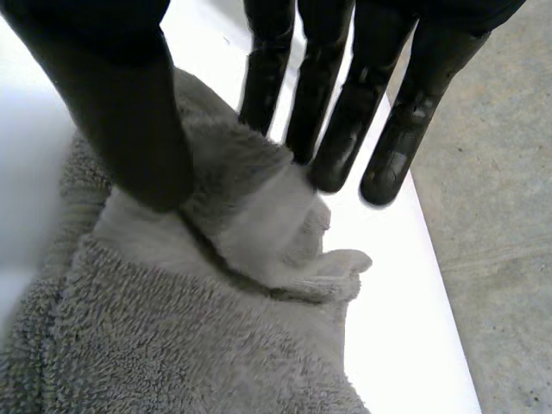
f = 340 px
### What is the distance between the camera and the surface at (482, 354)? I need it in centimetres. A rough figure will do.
55 centimetres

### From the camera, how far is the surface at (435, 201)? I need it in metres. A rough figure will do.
0.66 metres

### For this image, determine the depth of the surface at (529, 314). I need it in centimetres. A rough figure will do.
52 centimetres

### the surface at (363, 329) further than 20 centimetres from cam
Yes

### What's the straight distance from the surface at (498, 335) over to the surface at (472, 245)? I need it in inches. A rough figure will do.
6 inches

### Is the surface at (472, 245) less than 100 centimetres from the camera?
Yes

